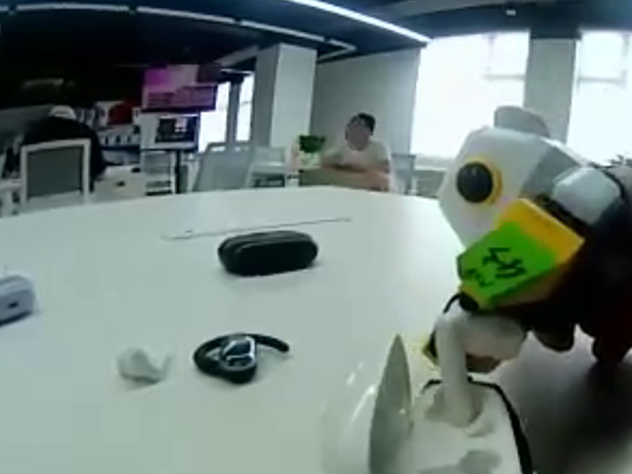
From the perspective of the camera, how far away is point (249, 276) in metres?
0.38

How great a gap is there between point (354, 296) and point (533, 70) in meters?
5.09

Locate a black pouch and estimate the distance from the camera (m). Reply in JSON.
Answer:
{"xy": [268, 251], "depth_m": 0.394}

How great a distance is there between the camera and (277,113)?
6.33 m

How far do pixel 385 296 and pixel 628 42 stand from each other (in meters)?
4.91

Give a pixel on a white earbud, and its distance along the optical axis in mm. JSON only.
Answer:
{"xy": [475, 335], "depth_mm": 111}

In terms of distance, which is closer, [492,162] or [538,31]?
[492,162]

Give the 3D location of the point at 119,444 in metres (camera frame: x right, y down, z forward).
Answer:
(-0.081, 0.073, 0.151)

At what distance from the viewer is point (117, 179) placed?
2.94 meters

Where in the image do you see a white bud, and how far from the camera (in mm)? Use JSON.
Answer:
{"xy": [143, 365], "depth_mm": 202}

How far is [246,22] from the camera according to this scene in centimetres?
527.0

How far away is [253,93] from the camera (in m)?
6.54

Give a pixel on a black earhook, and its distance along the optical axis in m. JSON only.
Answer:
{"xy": [236, 356], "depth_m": 0.213}

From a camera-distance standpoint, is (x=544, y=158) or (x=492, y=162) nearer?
(x=544, y=158)

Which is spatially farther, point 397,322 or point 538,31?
point 538,31

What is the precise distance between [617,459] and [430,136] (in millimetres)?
5773

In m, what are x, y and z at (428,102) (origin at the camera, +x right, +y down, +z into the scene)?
(1.361, -1.765, 5.616)

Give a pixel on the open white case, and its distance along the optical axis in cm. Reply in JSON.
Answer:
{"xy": [434, 470], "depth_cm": 8.5}

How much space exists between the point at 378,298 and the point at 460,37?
5.78 m

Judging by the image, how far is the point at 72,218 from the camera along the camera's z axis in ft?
2.57

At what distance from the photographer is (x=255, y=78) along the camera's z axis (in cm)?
651.0

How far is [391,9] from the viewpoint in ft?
15.64
